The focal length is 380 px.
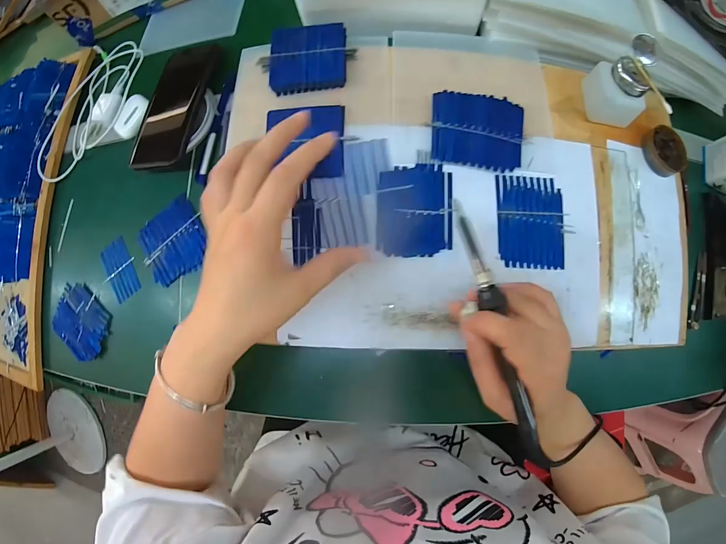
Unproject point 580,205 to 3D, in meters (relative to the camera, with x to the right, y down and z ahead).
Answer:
(0.205, -0.063, 0.311)

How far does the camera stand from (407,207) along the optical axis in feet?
1.044

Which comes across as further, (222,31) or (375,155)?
(222,31)

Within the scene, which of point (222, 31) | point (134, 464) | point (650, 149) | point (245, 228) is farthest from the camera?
point (222, 31)

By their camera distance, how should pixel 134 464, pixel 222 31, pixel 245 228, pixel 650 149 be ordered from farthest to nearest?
pixel 222 31, pixel 650 149, pixel 134 464, pixel 245 228

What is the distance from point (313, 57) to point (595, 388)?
416 mm

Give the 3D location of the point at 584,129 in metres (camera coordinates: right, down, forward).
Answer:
(0.227, -0.148, 0.320)

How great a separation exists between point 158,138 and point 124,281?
0.189 m

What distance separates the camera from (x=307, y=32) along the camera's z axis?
314mm

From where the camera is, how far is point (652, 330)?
0.300 meters

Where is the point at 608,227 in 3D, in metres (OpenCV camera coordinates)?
(0.238, -0.044, 0.310)

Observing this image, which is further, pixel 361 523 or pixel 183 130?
pixel 183 130

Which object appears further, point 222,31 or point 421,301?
point 222,31

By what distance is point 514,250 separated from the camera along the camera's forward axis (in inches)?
12.28

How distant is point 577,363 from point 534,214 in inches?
5.77

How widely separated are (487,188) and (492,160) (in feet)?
0.088

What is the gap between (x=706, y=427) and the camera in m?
0.644

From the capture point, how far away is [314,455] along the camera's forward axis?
1.083ft

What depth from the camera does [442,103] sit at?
31.6 centimetres

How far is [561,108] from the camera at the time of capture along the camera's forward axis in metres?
0.324

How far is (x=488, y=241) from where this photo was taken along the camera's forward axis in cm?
31.4

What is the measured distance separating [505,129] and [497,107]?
0.025 m

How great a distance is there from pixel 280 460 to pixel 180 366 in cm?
16.3
